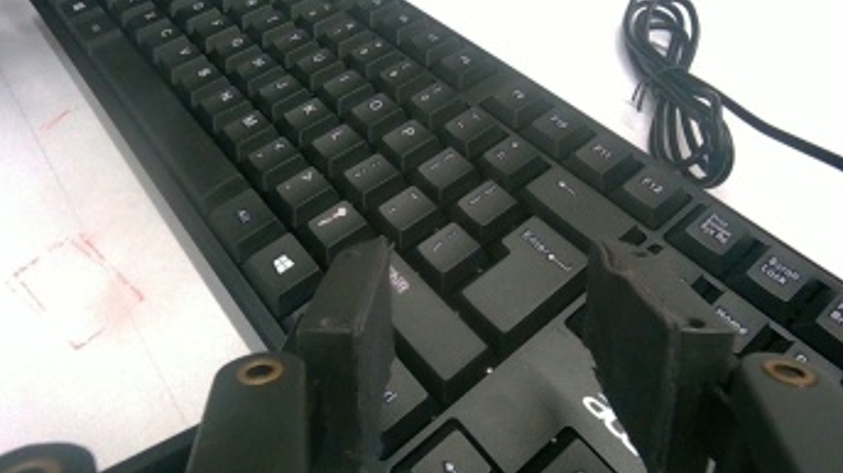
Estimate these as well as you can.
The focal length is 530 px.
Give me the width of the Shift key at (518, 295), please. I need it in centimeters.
2.0 centimeters.
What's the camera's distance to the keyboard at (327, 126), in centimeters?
18.3 centimeters.
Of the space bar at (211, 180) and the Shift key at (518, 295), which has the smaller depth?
The Shift key.
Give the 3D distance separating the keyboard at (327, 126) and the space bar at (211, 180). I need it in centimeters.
4.2 centimeters.
